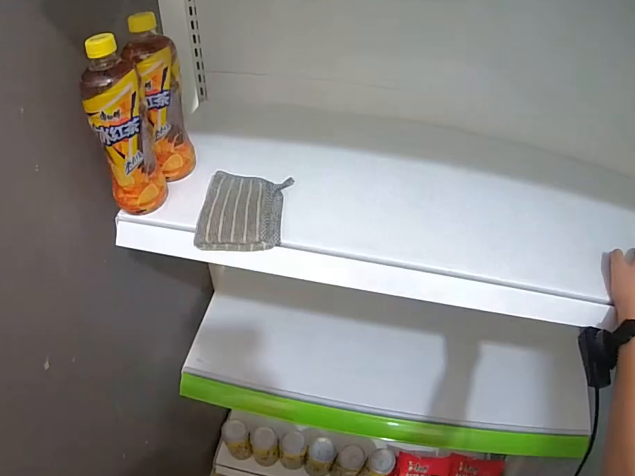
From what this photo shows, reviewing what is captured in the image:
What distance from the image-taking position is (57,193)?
1.324 ft

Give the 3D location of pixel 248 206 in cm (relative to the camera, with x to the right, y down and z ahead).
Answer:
(-7.8, -3.6, 47.9)

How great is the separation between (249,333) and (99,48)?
654 mm

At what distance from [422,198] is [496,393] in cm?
53.5

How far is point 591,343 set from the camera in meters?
0.409

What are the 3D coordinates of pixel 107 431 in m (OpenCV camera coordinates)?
(-0.328, 0.311, 0.568)

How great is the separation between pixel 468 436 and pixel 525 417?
0.475ft

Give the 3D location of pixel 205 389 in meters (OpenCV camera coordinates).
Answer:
(-0.218, 0.303, 0.787)

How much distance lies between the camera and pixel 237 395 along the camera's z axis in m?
0.782

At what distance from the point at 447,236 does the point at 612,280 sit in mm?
228

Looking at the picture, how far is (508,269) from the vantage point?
18.01 inches

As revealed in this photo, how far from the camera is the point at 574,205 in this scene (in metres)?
0.523

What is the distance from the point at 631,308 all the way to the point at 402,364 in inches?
20.15

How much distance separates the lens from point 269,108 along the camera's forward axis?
0.665 meters

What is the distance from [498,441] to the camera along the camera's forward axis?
754 mm

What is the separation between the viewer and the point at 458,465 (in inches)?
45.97

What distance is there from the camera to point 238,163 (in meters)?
0.557

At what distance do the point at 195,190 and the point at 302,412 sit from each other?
49.4 cm

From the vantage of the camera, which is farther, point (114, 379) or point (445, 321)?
point (445, 321)
